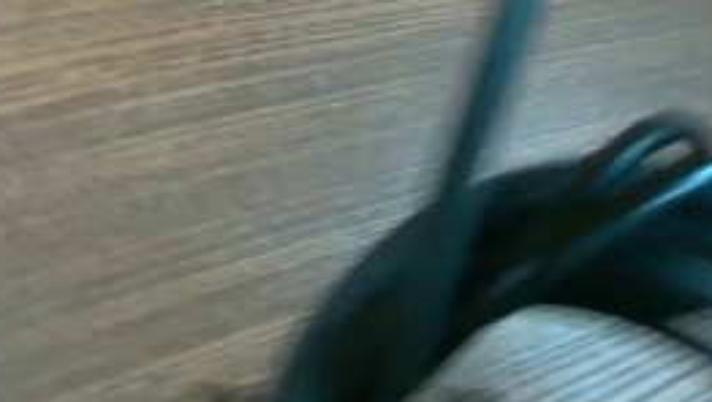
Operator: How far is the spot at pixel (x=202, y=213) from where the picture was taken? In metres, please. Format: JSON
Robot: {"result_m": 0.265}
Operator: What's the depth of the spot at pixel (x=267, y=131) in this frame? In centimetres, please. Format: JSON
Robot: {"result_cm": 28.0}
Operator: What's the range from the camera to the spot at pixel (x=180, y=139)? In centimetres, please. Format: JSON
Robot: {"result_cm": 26.7}
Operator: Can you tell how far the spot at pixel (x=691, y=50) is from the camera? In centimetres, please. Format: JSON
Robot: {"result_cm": 36.8}
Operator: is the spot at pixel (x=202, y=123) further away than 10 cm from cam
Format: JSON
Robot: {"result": true}
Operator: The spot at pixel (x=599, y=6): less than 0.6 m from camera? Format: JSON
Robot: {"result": true}
